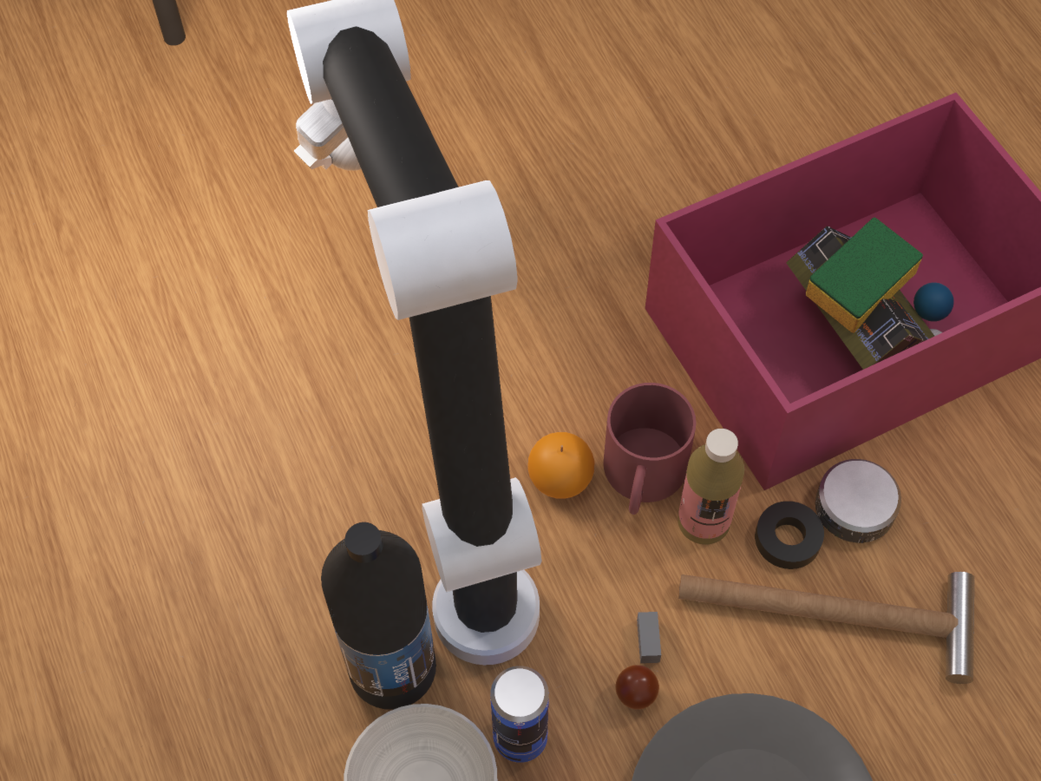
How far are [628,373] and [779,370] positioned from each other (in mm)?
168

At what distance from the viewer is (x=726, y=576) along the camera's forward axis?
5.174 feet

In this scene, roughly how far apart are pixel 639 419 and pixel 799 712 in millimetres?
353

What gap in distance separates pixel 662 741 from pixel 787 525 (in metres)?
0.28

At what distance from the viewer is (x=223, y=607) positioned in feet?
5.13

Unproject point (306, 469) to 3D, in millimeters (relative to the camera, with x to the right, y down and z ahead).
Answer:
(-230, 86, 1641)

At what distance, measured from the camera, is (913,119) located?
5.464 ft

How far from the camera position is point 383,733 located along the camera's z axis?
1.47 meters

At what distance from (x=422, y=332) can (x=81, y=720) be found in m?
0.63

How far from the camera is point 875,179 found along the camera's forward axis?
1.74 metres

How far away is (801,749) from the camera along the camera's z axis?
58.13 inches

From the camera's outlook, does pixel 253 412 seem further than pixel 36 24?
No

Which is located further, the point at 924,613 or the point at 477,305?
the point at 924,613

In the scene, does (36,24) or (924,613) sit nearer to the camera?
(924,613)

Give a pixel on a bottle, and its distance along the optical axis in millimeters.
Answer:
(711, 488), 1487 millimeters

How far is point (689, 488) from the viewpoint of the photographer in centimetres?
151.7

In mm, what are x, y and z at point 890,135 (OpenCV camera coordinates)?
(406, -279, 1671)

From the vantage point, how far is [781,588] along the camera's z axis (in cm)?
154.9

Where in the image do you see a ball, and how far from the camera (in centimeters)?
(637, 686), 147.5 centimeters
